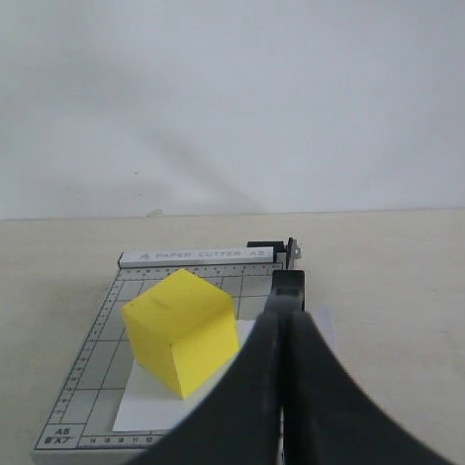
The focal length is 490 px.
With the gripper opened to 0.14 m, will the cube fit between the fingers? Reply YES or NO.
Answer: YES.
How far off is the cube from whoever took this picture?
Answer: About 0.357 m.
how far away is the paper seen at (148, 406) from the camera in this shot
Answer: About 0.370 m.
